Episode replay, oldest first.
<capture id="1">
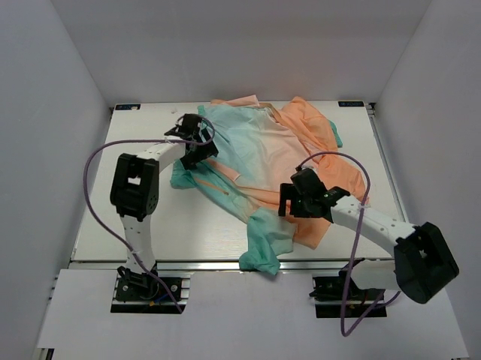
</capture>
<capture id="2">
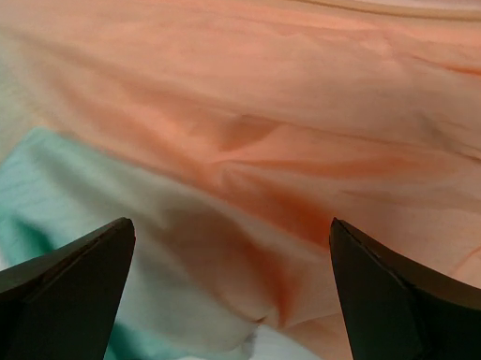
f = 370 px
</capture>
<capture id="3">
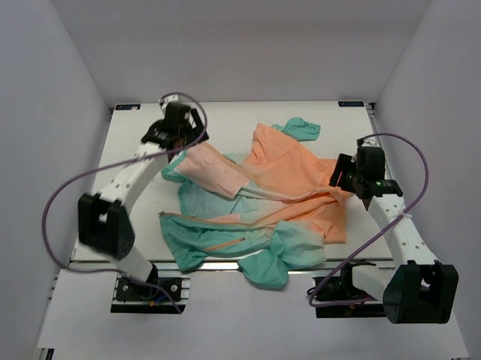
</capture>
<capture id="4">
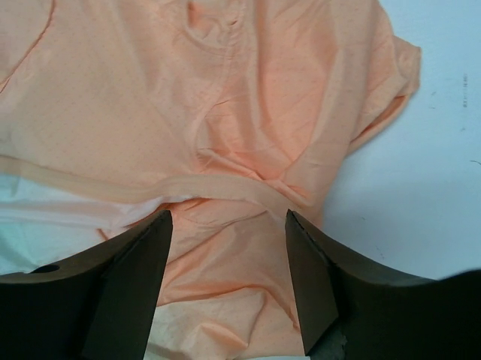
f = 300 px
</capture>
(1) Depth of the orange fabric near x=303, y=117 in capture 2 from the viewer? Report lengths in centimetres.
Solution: 16.2
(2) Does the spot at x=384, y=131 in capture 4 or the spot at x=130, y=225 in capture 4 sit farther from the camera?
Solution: spot at x=130, y=225 in capture 4
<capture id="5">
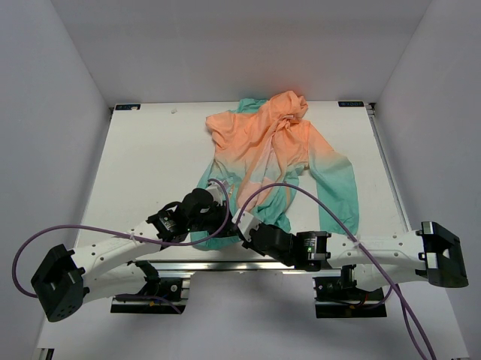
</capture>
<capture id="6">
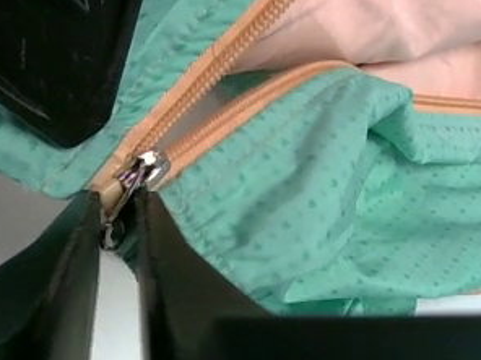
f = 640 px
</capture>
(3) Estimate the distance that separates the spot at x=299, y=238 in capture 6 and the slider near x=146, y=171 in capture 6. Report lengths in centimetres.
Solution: 5.0
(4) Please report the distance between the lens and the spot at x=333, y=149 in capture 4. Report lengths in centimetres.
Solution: 19.7
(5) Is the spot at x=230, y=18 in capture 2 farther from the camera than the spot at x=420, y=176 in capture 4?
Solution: no
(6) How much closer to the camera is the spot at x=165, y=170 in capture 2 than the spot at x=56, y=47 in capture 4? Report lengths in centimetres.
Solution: 8.8
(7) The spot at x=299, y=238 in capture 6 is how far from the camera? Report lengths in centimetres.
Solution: 17.6
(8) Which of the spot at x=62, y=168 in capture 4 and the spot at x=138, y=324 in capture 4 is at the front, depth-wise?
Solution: spot at x=138, y=324 in capture 4
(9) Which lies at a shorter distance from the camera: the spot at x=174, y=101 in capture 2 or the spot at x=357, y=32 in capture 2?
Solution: spot at x=357, y=32 in capture 2
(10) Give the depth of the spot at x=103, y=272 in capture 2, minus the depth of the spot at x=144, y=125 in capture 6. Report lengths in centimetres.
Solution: -2.8
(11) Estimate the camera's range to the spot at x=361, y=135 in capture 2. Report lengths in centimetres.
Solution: 16.0
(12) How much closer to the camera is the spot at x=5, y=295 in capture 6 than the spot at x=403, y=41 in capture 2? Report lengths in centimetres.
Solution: 6.6
